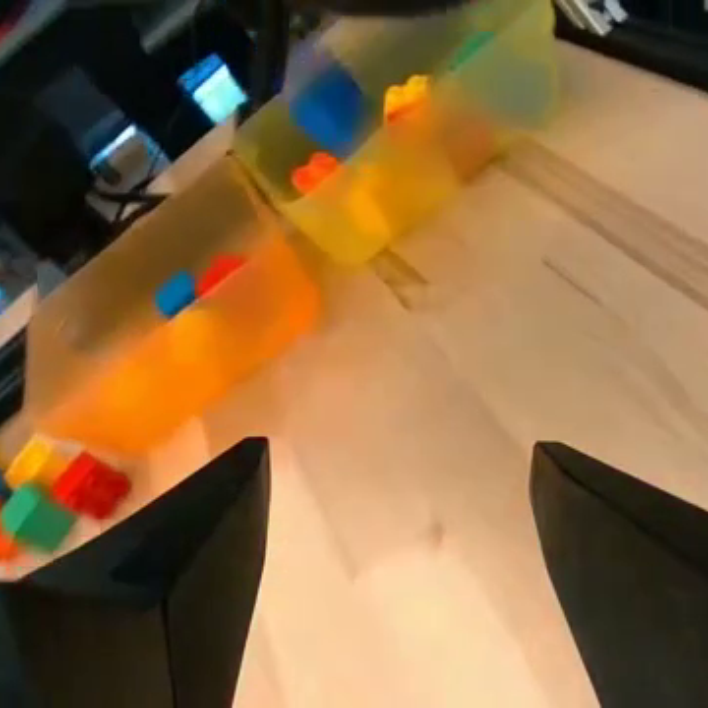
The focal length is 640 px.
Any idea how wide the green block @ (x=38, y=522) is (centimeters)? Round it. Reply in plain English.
4 cm
